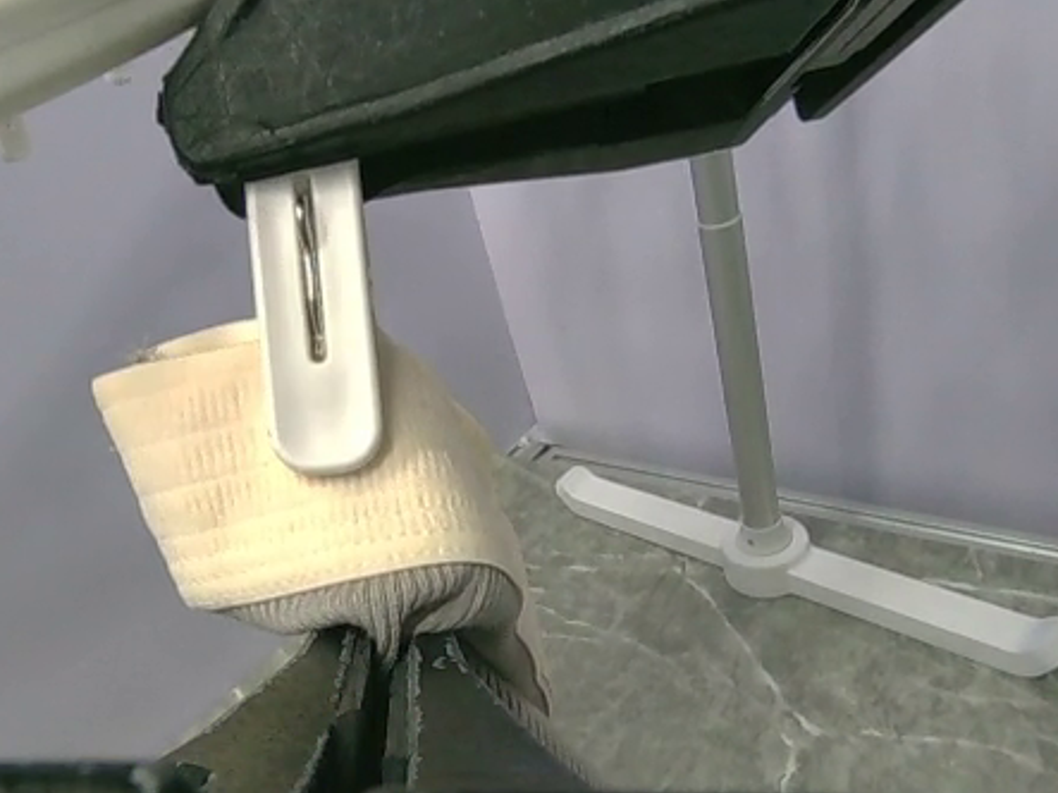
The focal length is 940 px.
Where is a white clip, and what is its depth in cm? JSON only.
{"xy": [306, 235], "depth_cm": 12.1}
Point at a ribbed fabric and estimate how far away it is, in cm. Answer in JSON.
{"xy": [402, 548], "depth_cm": 11.7}
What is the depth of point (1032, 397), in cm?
58.8
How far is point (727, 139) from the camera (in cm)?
14.3
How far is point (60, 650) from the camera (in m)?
0.613
